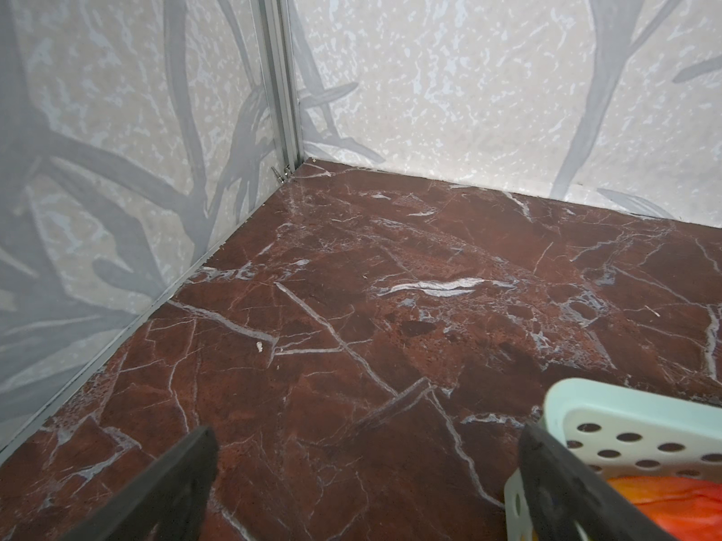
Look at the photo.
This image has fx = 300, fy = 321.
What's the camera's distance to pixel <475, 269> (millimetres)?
Roughly 286 millimetres.
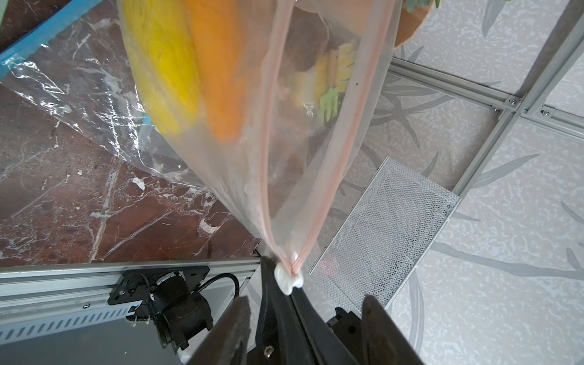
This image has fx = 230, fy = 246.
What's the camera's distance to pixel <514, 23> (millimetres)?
Roughly 397 millimetres.
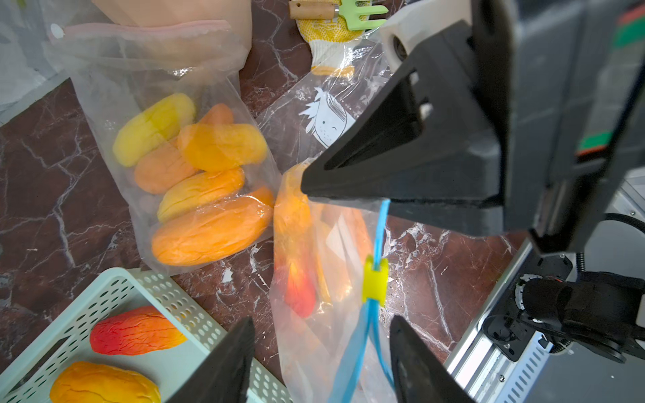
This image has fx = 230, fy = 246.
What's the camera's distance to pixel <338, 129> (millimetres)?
Roughly 383 millimetres.
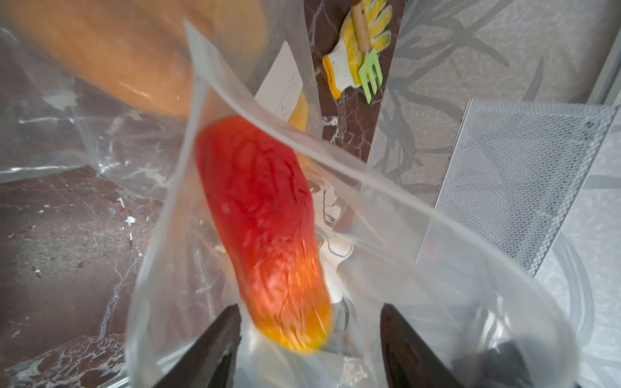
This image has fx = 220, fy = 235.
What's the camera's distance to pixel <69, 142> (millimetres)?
Roughly 203 millimetres.
